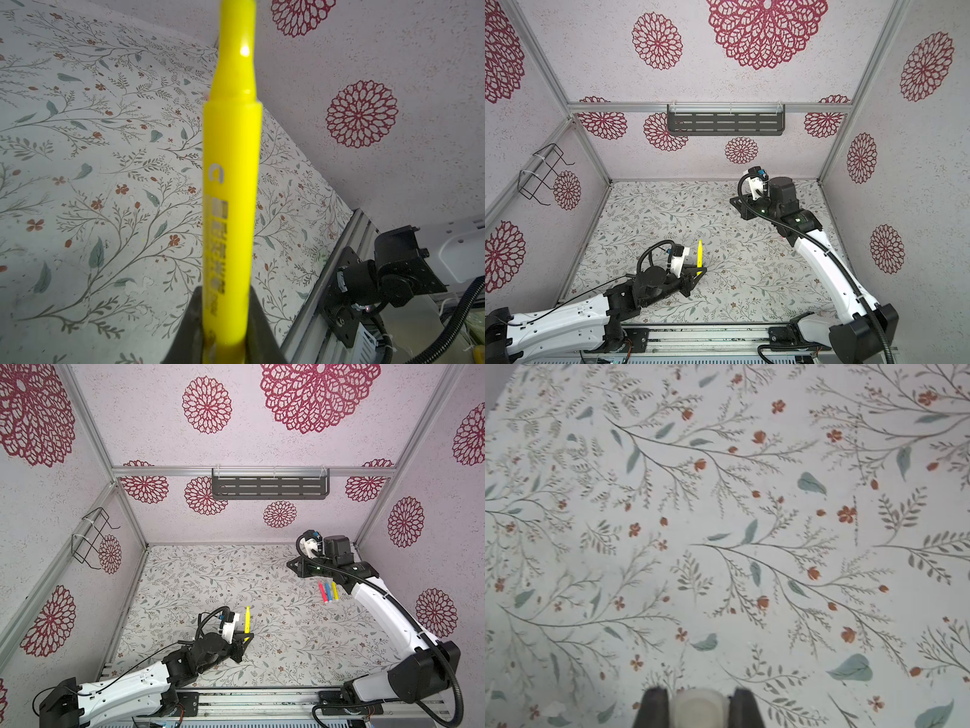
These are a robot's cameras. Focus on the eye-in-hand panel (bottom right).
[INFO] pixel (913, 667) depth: 33.3 cm.
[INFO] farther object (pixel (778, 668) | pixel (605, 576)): Pixel (605, 576).
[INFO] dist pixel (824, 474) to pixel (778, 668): 17.7 cm.
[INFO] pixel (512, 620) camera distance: 48.9 cm.
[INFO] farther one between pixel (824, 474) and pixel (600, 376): Pixel (600, 376).
